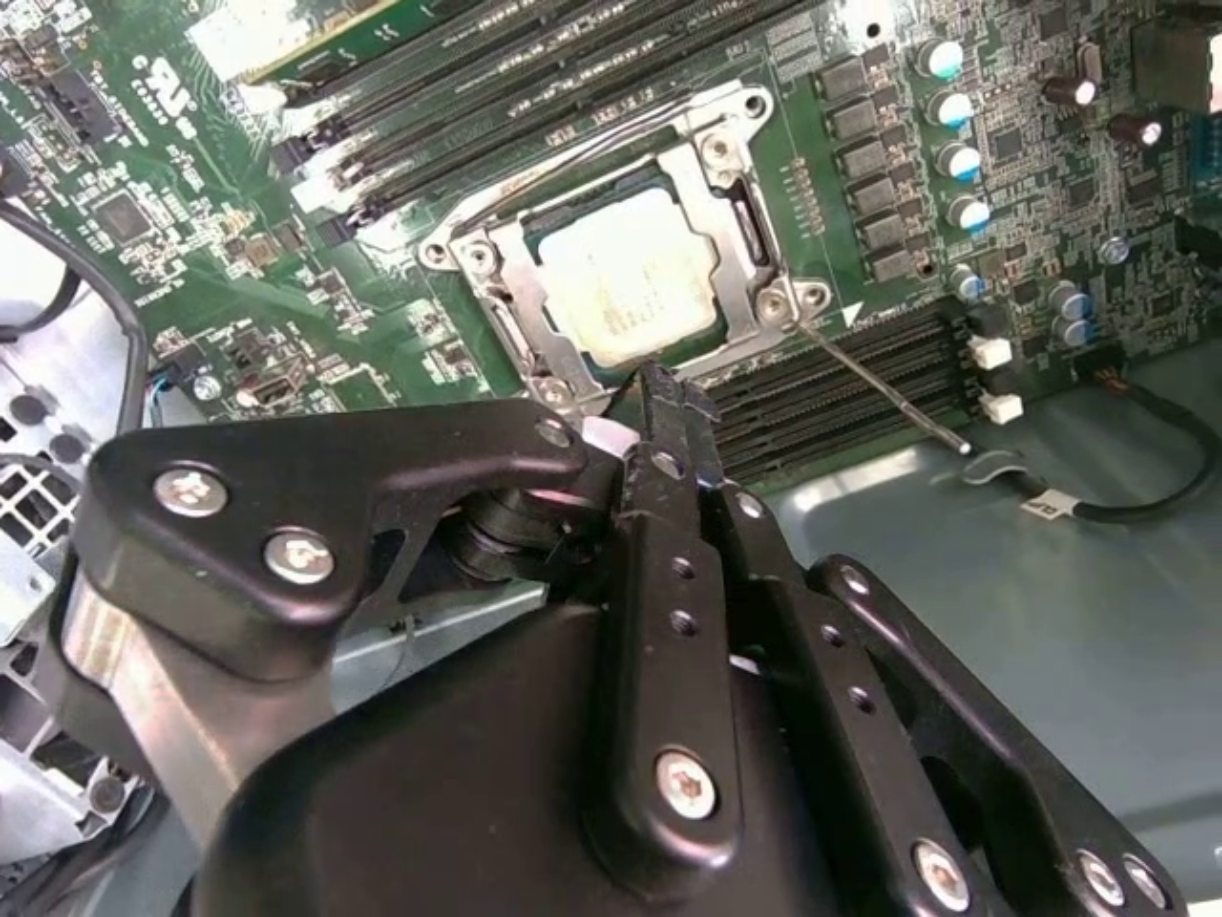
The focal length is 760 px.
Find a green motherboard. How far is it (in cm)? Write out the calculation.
Position in the image: (273, 167)
Opposite edges: (73, 241), (1173, 241)
Size in the image = 1173 - 73 = 1100 px
Physical size ≈ 31.0 cm
Distance = focal length * physical size / size in the image = 760 * 31.0 / 1100 = 21.4 cm
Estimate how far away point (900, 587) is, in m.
0.212
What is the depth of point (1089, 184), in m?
0.202
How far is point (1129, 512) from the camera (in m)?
0.194
